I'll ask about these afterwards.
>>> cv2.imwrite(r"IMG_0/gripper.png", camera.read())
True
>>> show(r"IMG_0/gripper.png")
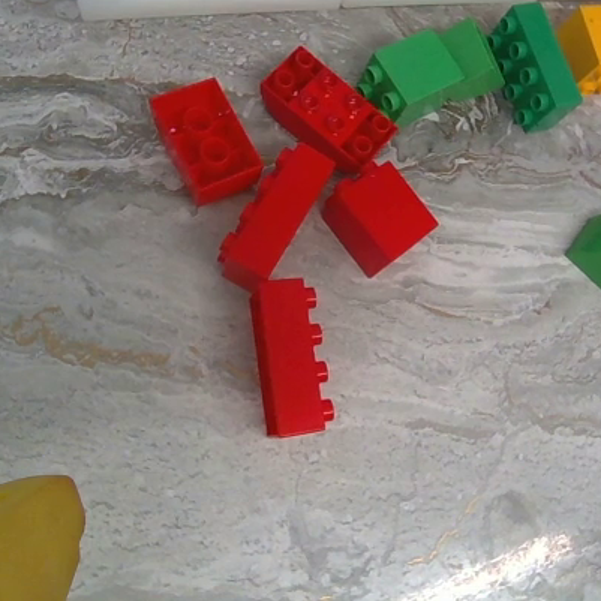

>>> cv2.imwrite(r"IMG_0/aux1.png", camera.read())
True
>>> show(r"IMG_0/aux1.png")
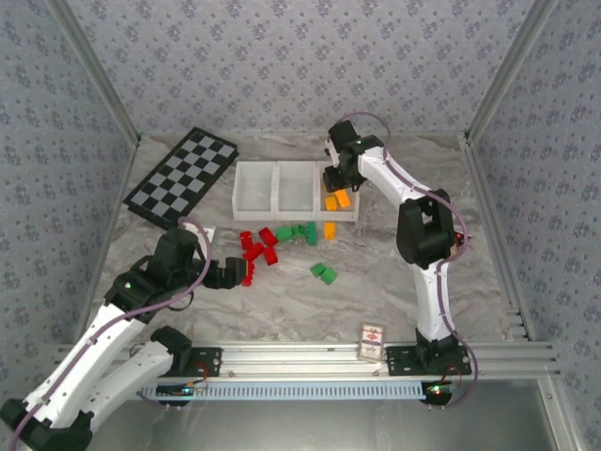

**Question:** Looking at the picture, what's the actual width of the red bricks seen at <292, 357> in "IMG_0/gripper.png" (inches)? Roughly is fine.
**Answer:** 1 in

